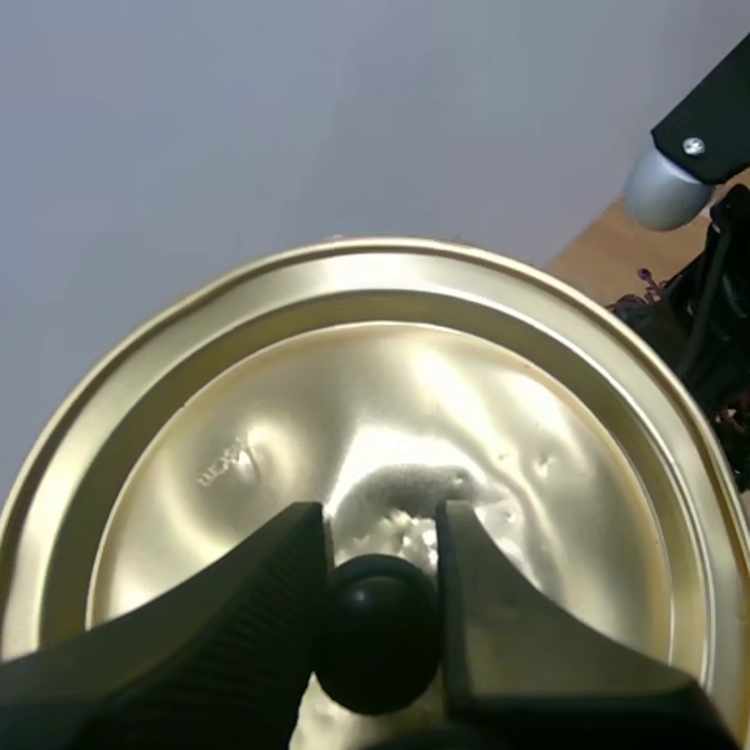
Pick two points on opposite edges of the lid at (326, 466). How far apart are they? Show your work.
Physical size ≈ 15.7 cm
Opposite edges: (41, 438), (739, 508)
Size in pixels = √((739 − 41)² + (508 − 438)²) = 702 px
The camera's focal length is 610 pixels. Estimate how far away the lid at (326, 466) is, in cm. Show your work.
Depth = focal length × physical size ÷ size in pixels = 610 × 15.7 ÷ 702 = 13.6 cm
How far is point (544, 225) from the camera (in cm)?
56.0
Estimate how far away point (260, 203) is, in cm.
34.8
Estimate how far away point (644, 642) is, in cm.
13.9
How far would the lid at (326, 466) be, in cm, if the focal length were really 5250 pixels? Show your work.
Depth = focal length × physical size ÷ size in pixels = 5250 × 15.7 ÷ 702 = 117.4 cm
